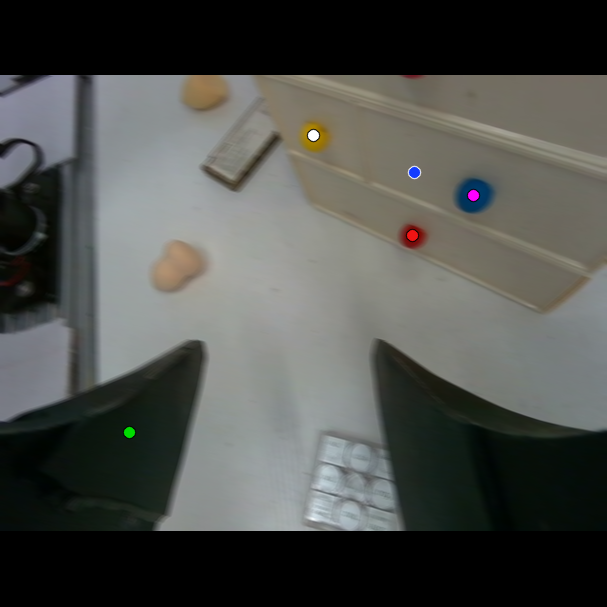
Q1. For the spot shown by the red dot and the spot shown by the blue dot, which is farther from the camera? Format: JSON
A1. {"estimate": "spot shown by the red dot"}

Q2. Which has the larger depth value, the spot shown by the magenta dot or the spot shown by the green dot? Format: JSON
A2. {"estimate": "spot shown by the magenta dot"}

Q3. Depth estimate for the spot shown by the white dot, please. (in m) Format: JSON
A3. {"estimate_m": 0.239}

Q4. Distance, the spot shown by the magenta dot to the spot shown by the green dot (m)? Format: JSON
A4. {"estimate_m": 0.197}

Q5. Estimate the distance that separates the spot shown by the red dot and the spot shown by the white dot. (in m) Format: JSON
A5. {"estimate_m": 0.105}

